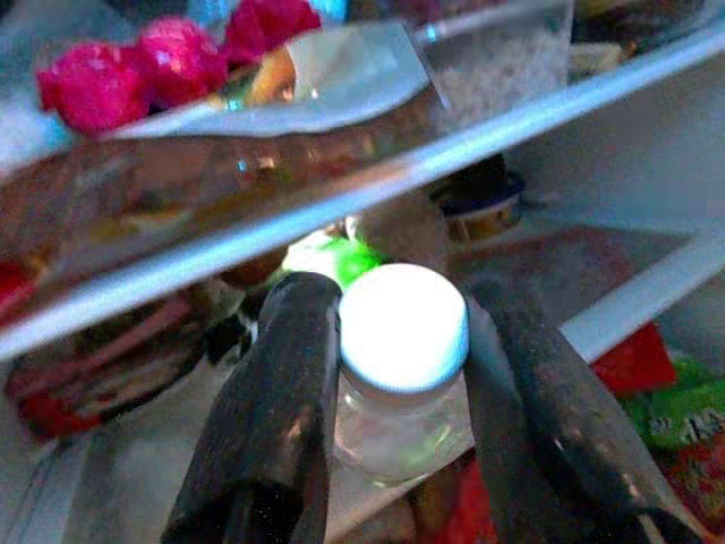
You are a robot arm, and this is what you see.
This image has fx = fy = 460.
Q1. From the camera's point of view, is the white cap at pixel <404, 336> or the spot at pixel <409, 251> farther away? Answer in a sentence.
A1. Of the pair the spot at pixel <409, 251> and the white cap at pixel <404, 336>, the one farther out is the spot at pixel <409, 251>.

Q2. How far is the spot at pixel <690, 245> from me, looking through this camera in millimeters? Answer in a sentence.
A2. The camera sees the spot at pixel <690, 245> at a depth of 355 millimetres.

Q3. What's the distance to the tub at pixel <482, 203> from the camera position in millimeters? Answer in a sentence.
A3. The scene depth at the tub at pixel <482, 203> is 503 millimetres.

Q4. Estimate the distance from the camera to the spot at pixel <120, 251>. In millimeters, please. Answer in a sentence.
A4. From the viewpoint of this photo, the spot at pixel <120, 251> is 159 millimetres away.

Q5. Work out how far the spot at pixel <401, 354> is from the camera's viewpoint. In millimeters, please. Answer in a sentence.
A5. In camera coordinates, the spot at pixel <401, 354> has a depth of 85 millimetres.

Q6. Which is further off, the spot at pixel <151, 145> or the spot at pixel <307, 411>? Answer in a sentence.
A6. When the spot at pixel <151, 145> and the spot at pixel <307, 411> are compared by camera distance, the farther is the spot at pixel <151, 145>.

